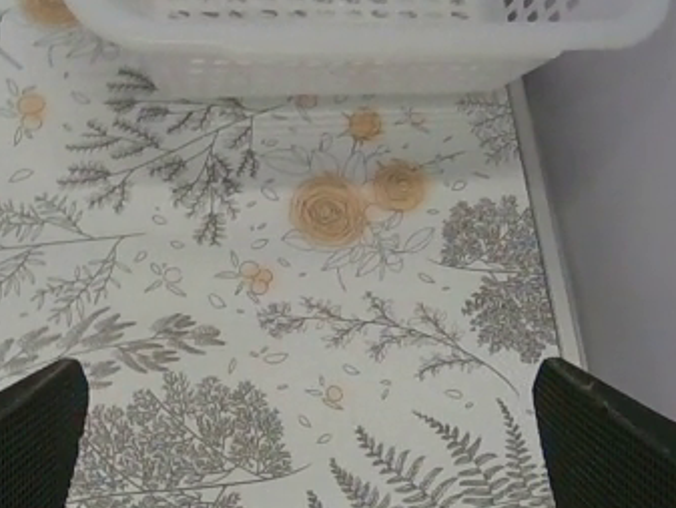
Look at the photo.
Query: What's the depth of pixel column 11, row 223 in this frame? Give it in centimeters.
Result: 36.4 centimeters
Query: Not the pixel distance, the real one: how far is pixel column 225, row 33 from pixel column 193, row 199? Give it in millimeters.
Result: 106 millimeters
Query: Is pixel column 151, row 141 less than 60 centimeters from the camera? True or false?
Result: true
